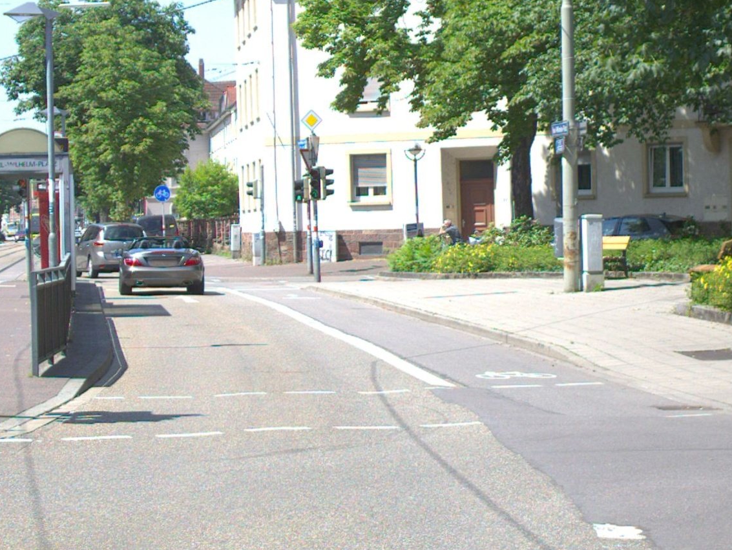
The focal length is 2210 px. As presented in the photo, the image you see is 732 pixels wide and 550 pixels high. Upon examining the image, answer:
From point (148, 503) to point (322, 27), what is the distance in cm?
5348

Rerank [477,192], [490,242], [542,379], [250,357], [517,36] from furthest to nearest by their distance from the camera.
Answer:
[477,192] > [490,242] > [517,36] > [250,357] > [542,379]

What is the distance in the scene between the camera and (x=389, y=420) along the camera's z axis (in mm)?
17680

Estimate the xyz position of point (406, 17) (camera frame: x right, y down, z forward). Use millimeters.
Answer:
(1163, -7359, 63801)

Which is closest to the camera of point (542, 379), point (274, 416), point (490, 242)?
point (274, 416)

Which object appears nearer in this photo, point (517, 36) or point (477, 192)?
point (517, 36)

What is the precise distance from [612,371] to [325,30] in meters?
43.1

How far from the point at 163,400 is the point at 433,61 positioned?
4524 centimetres

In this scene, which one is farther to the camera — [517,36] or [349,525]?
[517,36]

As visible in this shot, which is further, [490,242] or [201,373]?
[490,242]

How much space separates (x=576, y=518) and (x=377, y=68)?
5340 centimetres

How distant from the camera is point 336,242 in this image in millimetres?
58764

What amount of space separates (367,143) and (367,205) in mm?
2004

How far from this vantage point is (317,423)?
1701cm

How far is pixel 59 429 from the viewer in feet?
53.0

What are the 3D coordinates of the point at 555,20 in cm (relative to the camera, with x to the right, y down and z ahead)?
(391, -520, 4565)

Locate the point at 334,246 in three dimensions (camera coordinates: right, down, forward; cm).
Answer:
(-82, -77, 5884)

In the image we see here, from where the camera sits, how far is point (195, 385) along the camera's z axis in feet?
70.7

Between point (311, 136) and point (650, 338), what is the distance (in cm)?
4599

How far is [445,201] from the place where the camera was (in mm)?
70978

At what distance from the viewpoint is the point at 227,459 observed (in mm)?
14357

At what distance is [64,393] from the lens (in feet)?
64.4

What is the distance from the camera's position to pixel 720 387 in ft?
68.5
